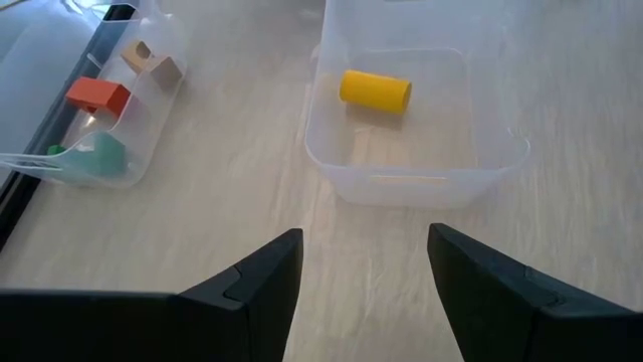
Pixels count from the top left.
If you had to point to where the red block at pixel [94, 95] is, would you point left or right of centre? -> left
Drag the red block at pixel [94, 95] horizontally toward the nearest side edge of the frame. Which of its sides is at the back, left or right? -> right
